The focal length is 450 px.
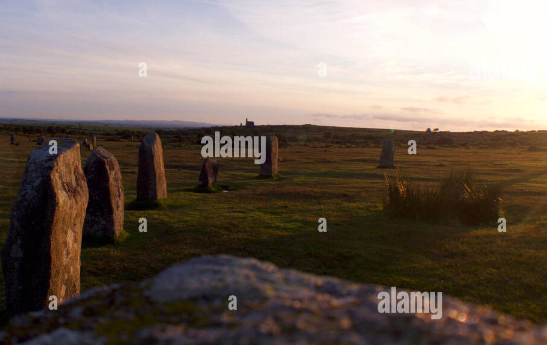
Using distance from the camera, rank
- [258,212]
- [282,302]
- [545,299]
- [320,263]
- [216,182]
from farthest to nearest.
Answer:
[216,182] → [258,212] → [320,263] → [545,299] → [282,302]

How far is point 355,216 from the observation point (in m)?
15.1

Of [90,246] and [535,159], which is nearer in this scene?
[90,246]

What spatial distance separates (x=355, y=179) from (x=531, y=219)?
1090cm

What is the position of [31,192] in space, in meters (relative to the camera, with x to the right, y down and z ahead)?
(-3.74, 0.31, 6.67)

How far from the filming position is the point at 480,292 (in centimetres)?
871

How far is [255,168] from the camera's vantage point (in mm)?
30453

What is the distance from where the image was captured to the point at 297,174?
27.3 metres

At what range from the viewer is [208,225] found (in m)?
13.2

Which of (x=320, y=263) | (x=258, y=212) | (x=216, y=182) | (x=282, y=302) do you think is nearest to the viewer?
(x=282, y=302)

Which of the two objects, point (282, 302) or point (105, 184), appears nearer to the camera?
point (282, 302)

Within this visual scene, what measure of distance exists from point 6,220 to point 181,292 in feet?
43.7

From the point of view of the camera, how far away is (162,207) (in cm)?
1578

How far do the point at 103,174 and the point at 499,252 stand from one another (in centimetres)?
988

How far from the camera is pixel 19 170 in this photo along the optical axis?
2407 cm

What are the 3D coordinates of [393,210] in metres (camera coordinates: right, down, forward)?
(3.86, 1.25, 15.08)

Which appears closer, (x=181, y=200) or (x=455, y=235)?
(x=455, y=235)

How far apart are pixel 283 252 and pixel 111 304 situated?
9059 millimetres

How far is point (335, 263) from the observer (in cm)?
1013

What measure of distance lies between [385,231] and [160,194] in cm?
803

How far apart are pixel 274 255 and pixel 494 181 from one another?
16.8 metres

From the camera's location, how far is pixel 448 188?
14.9 metres

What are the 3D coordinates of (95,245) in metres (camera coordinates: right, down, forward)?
(-4.53, 1.86, 11.12)
